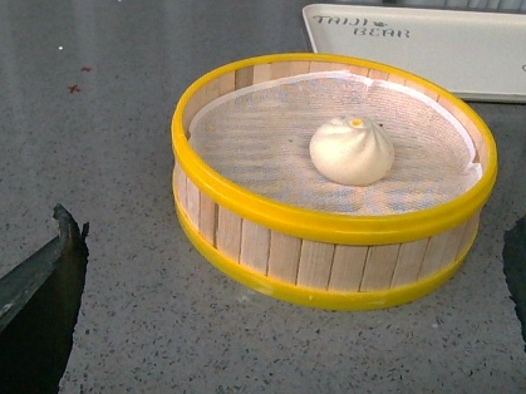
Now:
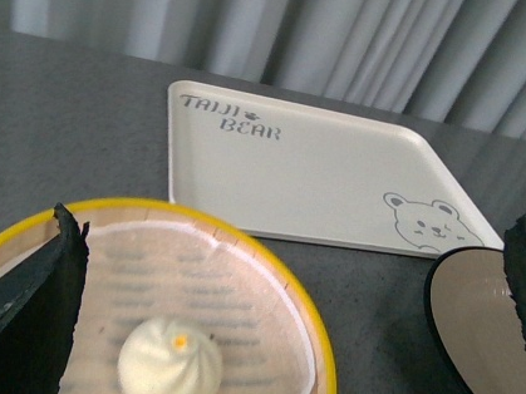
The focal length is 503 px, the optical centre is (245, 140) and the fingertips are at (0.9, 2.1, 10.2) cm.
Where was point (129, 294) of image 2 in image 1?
[306, 121]
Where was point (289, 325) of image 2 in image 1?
[445, 128]
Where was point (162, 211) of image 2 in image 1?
[321, 62]
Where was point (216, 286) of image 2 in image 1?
[376, 114]
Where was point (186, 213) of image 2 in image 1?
[341, 61]
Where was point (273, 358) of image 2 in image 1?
[435, 153]
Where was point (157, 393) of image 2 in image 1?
[344, 155]
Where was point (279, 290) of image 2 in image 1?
[432, 104]
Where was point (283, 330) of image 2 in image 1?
[440, 134]
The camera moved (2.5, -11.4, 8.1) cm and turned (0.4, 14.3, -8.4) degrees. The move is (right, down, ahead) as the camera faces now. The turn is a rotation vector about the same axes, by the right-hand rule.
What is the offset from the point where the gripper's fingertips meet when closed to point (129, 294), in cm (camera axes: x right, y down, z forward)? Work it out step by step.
Same point in image 1: (306, 121)
Lens distortion: small
With the camera's turn undone = (306, 121) rotated by (-0.4, -14.3, 8.4) degrees = (182, 124)
Disparity in y = 124 - 294 = -170 px
Pixels from centre = 124 - 140 = -16 px
Depth = (focal length * move down - pixels from centre * move ahead) / disparity = (503 * (-11.4) - (-16) * 8.1) / (-170) = (-5734.2 - (-129.6)) / (-170) = -5604.6 / (-170) = 33.0 cm
Right of the camera = (x - centre x) * depth / focal length = (129 - 245) * 33.0 / 503 = -7.6 cm
Down from the camera = (y - centre y) * depth / focal length = (294 - 140) * 33.0 / 503 = 10.1 cm
Offset = (right, down, depth) - fingertips = (-7.6, 10.1, 33.0) - (0.9, 2.1, 10.2) = (-8.5, 8.0, 22.8) cm
Is that point where the fingertips would close? no
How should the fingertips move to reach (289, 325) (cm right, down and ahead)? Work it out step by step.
Same point in image 1: (445, 128)
Lens distortion: small
With the camera's turn undone = (445, 128) rotated by (-0.4, -14.3, 8.4) degrees = (310, 151)
Disparity in y = 151 - 325 = -174 px
Pixels from centre = 151 - 140 = 11 px
Depth = (focal length * move down - pixels from centre * move ahead) / disparity = (503 * (-11.4) - 11 * 8.1) / (-174) = (-5734.2 - 89.1) / (-174) = -5823.3 / (-174) = 33.5 cm
Right of the camera = (x - centre x) * depth / focal length = (289 - 245) * 33.5 / 503 = 2.9 cm
Down from the camera = (y - centre y) * depth / focal length = (325 - 140) * 33.5 / 503 = 12.3 cm
Offset = (right, down, depth) - fingertips = (2.9, 12.3, 33.5) - (0.9, 2.1, 10.2) = (2.0, 10.2, 23.3) cm
Is that point where the fingertips would close? no
